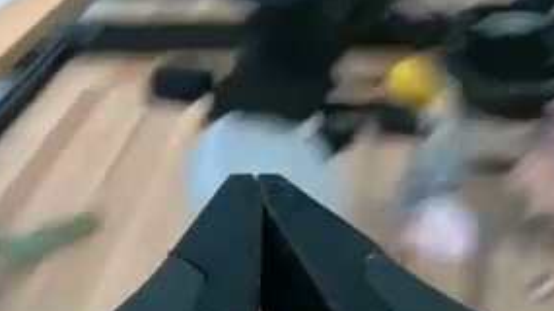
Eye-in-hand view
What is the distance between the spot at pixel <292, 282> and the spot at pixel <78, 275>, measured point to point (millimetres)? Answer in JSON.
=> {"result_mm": 414}
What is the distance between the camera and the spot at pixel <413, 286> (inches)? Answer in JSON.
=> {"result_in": 2.8}
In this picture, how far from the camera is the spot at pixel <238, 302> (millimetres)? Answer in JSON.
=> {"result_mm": 65}
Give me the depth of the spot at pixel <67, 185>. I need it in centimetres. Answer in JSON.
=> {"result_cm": 54.6}
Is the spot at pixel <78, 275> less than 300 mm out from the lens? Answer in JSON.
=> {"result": false}
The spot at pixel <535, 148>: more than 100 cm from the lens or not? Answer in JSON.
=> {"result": false}
